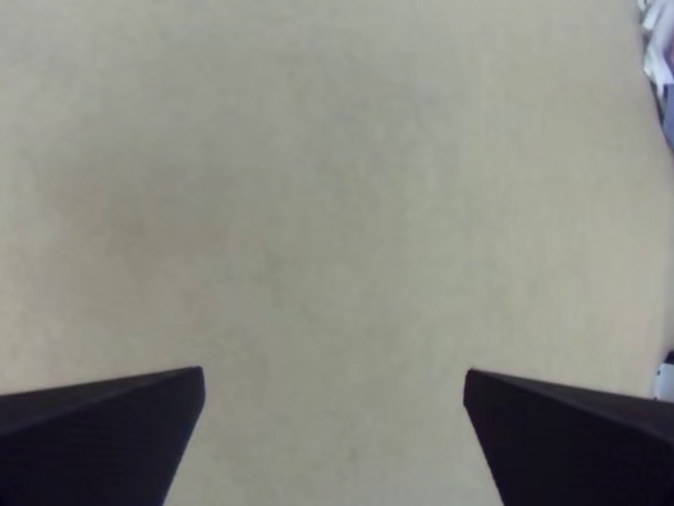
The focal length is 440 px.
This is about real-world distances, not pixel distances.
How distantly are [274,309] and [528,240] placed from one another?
20.2 centimetres

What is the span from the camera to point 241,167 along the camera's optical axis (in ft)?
0.673

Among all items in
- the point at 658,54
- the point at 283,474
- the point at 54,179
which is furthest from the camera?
the point at 658,54

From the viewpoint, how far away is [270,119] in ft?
0.695

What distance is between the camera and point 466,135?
0.904ft

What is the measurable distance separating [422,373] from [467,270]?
0.072 meters

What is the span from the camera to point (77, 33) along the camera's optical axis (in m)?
0.163

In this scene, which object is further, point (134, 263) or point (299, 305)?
point (299, 305)

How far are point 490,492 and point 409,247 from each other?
0.711 feet

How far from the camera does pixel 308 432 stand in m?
0.225

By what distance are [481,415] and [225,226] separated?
0.147 m

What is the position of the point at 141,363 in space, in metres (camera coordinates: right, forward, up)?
(-0.089, 0.183, -0.050)

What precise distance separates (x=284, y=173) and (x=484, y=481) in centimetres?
27.0

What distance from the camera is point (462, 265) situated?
0.903ft

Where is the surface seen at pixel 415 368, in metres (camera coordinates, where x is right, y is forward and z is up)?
(0.047, 0.258, -0.069)

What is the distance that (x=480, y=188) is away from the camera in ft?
0.926

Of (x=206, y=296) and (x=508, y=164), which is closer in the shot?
(x=206, y=296)

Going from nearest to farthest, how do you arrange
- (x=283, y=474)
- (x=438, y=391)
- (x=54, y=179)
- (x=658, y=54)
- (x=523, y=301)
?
(x=54, y=179), (x=283, y=474), (x=438, y=391), (x=523, y=301), (x=658, y=54)

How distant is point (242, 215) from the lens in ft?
0.677

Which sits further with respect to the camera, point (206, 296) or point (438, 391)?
point (438, 391)

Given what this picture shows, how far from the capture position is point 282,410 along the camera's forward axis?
0.713ft

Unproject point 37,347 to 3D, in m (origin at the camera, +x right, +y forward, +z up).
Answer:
(-0.133, 0.160, -0.041)
